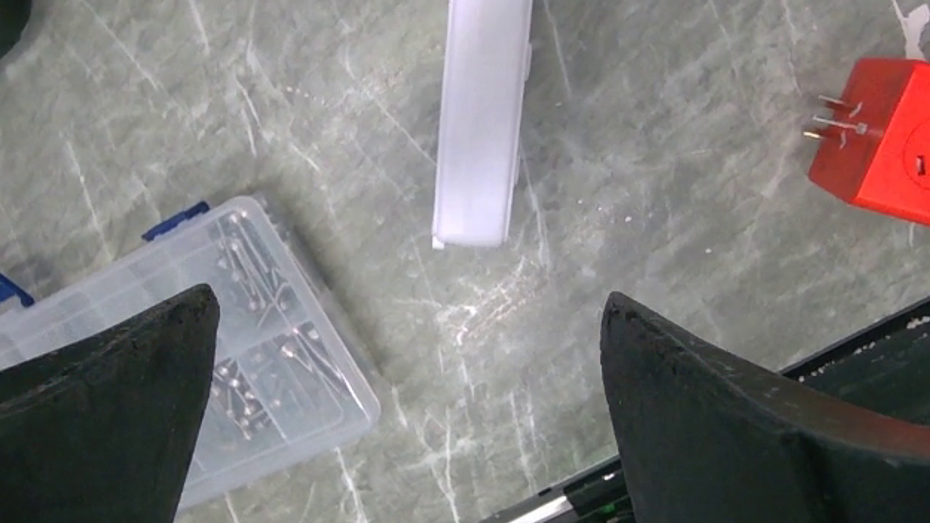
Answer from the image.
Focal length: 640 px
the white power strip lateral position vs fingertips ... 25 mm right
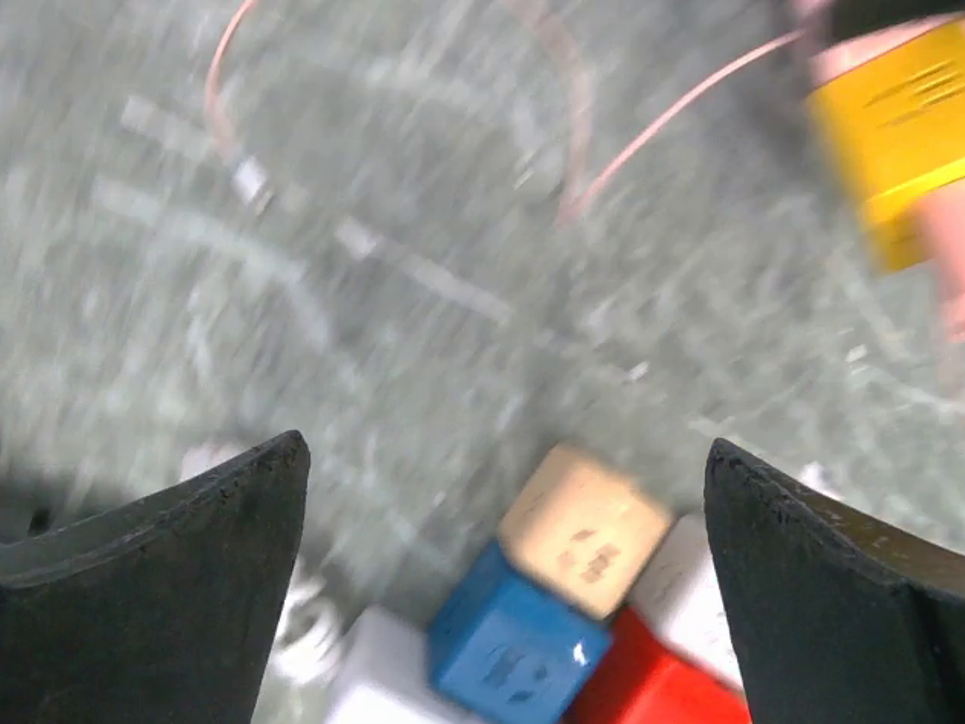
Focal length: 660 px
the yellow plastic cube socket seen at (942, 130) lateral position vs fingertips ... 146 mm right
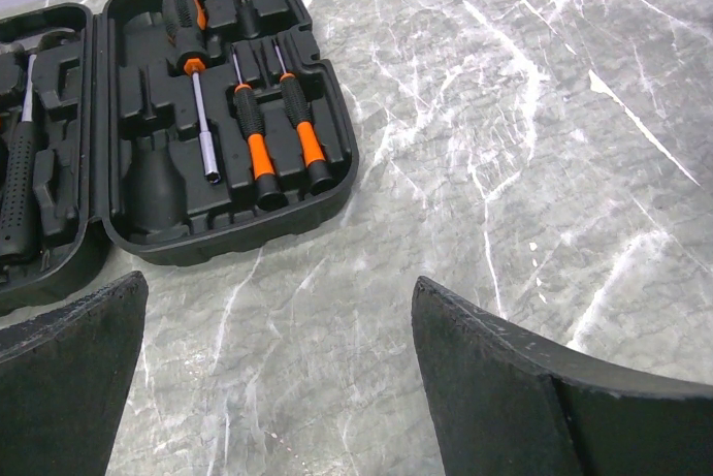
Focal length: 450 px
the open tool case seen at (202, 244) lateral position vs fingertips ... 43 mm left
